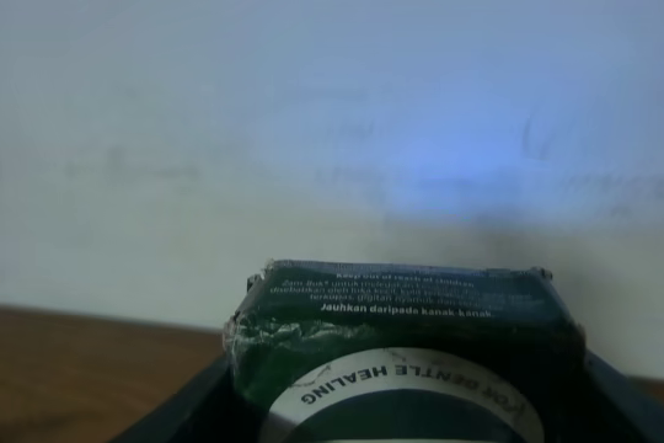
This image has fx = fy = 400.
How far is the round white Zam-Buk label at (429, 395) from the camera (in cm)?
6.9
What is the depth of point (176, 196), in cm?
22.7
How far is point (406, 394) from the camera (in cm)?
6.5
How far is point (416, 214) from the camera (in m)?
0.194
